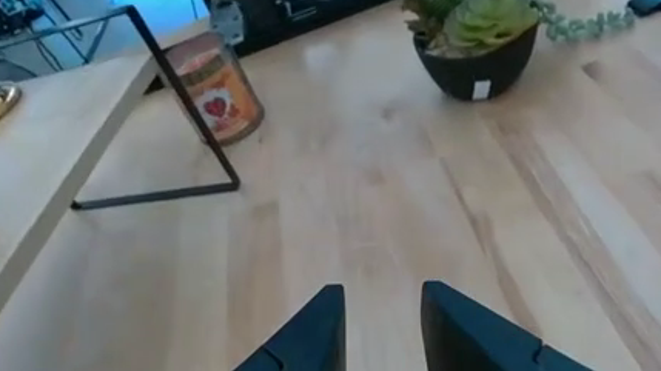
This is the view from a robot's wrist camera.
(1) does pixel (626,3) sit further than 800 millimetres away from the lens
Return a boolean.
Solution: false
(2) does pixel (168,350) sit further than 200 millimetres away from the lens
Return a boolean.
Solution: true
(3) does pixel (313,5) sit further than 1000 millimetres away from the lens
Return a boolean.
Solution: false
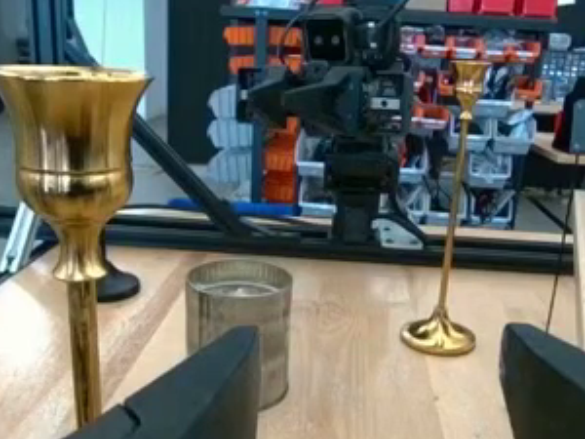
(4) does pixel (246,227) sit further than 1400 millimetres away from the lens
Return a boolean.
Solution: false
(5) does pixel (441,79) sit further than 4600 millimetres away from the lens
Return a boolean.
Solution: false
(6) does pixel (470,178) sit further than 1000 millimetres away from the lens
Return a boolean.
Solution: true
